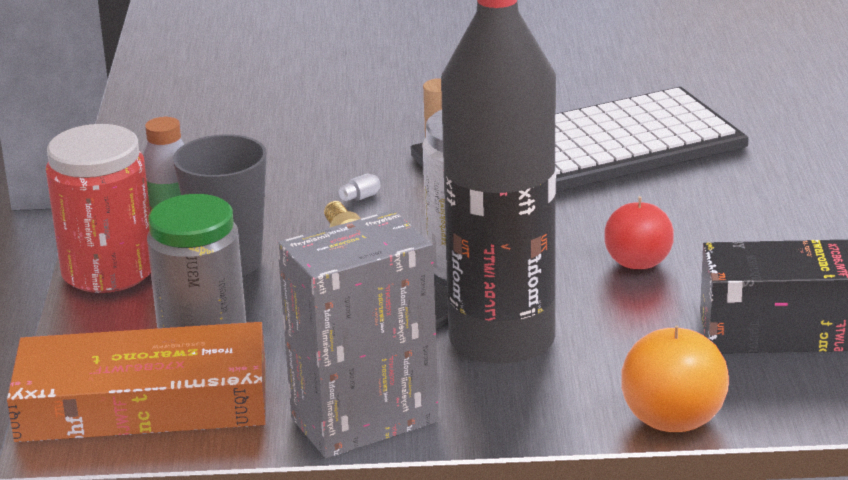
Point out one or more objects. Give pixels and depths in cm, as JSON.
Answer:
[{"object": "jar", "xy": [195, 262], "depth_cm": 151.3}, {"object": "cup", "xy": [231, 186], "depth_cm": 161.1}]

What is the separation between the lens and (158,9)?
2212mm

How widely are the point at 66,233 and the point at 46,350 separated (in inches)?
6.24

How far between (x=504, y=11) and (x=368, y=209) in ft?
1.298

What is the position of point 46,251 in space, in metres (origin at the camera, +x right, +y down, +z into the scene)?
(-0.668, 0.020, 3.371)

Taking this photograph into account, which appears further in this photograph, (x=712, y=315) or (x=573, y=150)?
(x=573, y=150)

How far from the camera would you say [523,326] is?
1.519 m

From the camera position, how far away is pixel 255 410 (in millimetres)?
1459

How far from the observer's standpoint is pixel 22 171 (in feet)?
11.368

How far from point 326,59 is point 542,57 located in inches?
26.06

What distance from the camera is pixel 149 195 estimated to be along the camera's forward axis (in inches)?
66.37

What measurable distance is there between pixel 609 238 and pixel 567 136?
0.780 ft

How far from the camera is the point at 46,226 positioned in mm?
3452

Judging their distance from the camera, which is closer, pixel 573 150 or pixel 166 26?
pixel 573 150

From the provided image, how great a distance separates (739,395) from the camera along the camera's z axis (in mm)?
1482

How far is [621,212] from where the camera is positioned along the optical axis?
1.639m

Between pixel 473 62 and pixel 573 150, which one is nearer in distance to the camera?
pixel 473 62

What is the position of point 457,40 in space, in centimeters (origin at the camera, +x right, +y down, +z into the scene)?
(3.7, -22.0, 210.5)
